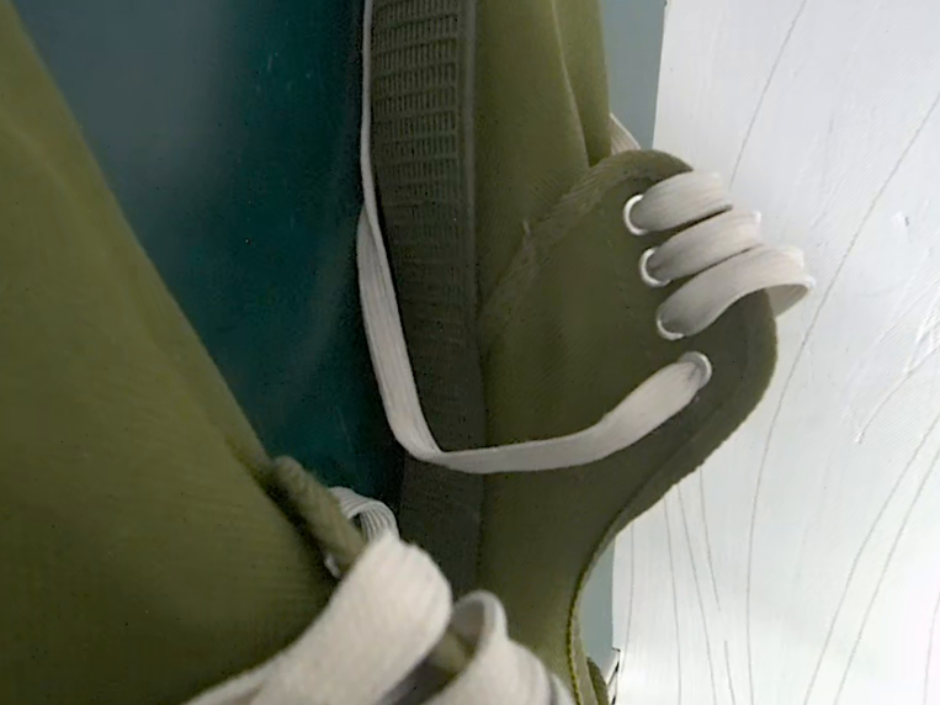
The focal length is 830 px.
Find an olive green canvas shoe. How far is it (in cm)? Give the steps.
Position in the image: (574, 285)
Edges: (358, 251), (724, 189)
Apparent size = sqrt((724 - 358)^2 + (251 - 189)^2) = 371 px
Real size: about 8.6 cm
Distance from the camera = focal length * real size / apparent size = 830 * 8.6 / 371 = 19.2 cm
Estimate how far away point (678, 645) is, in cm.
67.0
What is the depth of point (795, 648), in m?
0.625
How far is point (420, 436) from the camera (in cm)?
21.2
